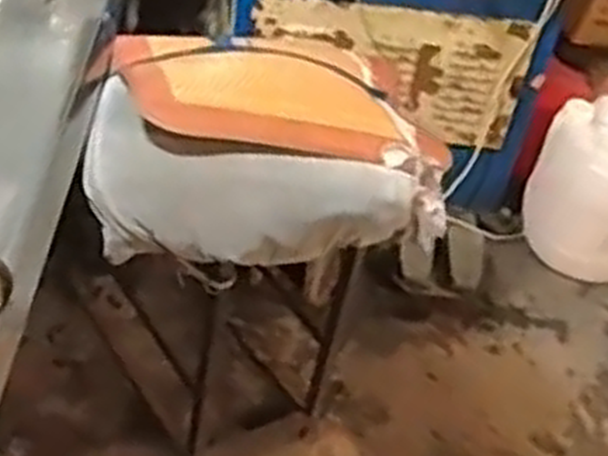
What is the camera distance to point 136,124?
1389 millimetres

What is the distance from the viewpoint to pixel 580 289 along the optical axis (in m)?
2.38

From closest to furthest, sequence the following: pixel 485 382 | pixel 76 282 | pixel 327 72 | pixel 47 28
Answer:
pixel 327 72, pixel 47 28, pixel 485 382, pixel 76 282

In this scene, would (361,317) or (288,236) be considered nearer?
(288,236)

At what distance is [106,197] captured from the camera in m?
1.32

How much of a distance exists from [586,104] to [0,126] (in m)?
1.34

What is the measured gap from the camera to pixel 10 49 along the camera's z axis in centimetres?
188.5

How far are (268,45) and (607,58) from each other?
140.1cm

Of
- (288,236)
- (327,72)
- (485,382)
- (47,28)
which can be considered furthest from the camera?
(485,382)

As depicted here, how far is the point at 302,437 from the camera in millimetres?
1975

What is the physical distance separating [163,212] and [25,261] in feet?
0.92

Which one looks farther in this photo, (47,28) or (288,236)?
(47,28)

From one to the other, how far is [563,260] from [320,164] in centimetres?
111.1

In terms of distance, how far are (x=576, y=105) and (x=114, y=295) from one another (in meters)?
1.21

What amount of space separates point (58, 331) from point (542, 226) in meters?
1.16

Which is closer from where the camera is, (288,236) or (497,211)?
(288,236)

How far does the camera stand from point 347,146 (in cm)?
132.6

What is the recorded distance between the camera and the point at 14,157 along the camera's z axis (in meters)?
2.00

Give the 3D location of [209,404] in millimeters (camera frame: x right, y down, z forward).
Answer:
(-193, 363, 1994)

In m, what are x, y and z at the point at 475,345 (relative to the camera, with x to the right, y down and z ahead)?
(0.379, 0.263, 2.212)

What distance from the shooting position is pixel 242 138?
1.34m

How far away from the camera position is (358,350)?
89.36 inches

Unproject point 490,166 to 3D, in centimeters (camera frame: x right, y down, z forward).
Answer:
(43.9, -14.5, 237.1)
